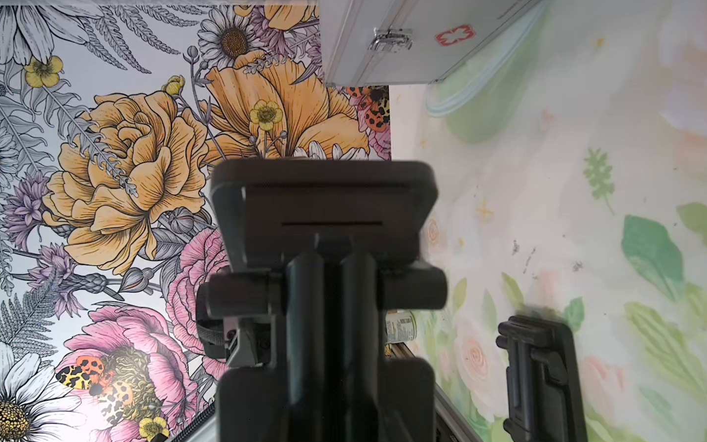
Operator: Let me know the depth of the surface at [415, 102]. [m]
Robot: Around 0.546 meters
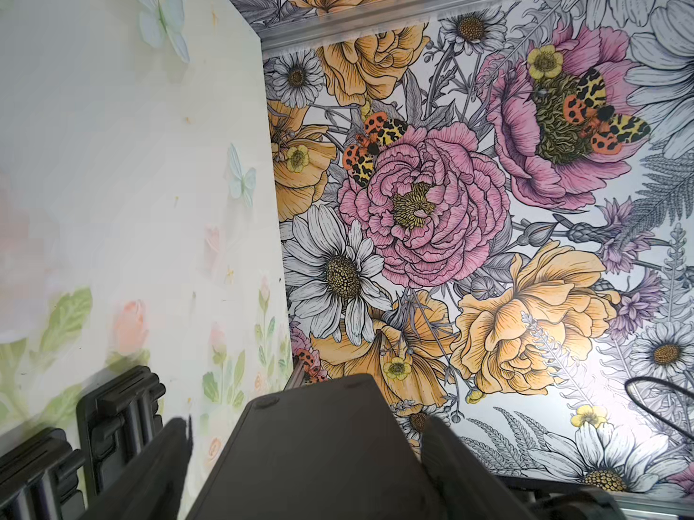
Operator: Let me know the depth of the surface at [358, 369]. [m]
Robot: Around 0.835 meters
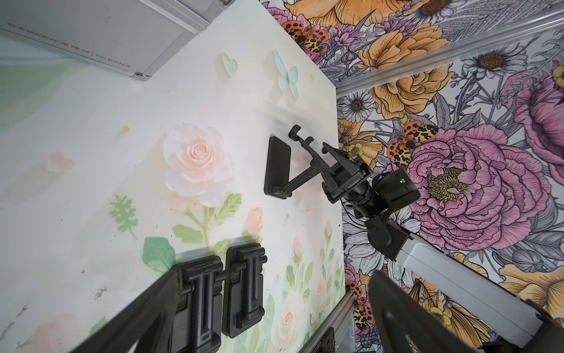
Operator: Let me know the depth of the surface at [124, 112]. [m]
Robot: Around 0.214 meters
